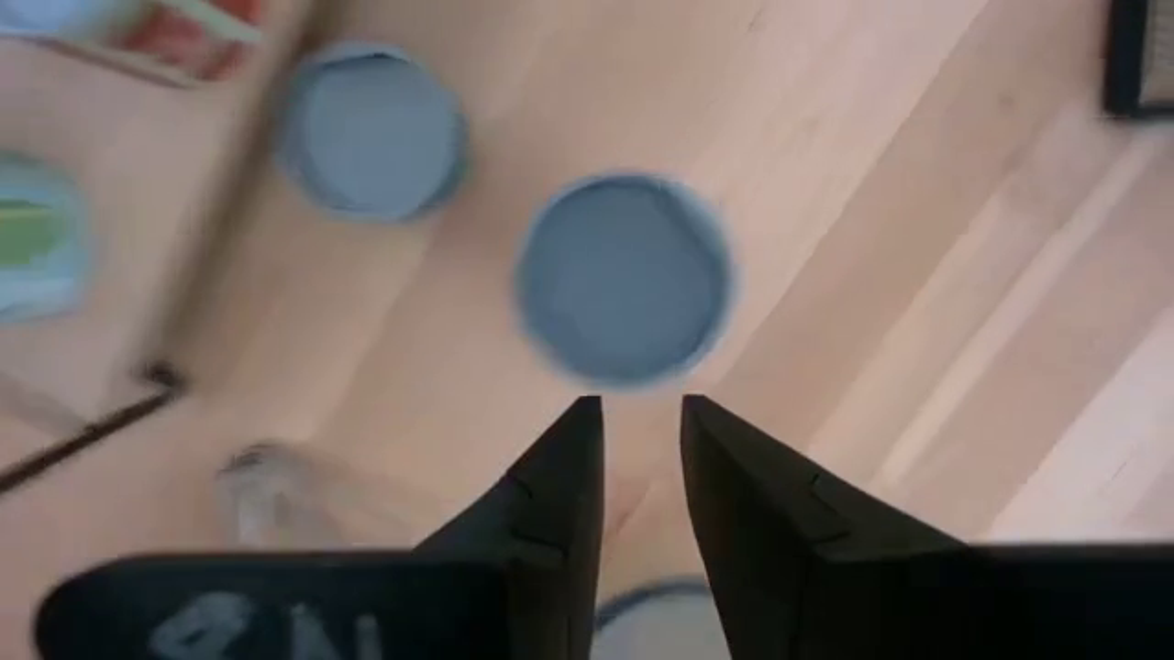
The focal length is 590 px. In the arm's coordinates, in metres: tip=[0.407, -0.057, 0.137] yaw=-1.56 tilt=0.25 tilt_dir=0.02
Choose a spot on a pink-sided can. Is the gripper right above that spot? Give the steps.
Pink-sided can: pixel (177, 43)
Going straight down, the gripper lands at: (621, 366)
Offset right in the picture: about -0.134 m
Offset up in the picture: about 0.095 m
Picture right, in the arm's axes = (cos(yaw), sin(yaw)) = (cos(-1.56), sin(-1.56)) = (0.011, -1.000)
Picture up, in the arm's axes = (-sin(yaw), cos(yaw)) = (1.000, 0.011)
Move = offset right * picture right + offset up * picture up = -0.134 * (0.011, -1.000) + 0.095 * (1.000, 0.011) = (0.094, 0.135) m
New position = tip + move = (0.407, -0.057) + (0.094, 0.135) = (0.501, 0.078) m
Distance to move = sqrt(0.094^2 + 0.135^2) = 0.165 m
Lined up (within 0.02 m)? 0.165 >= 0.02, so no
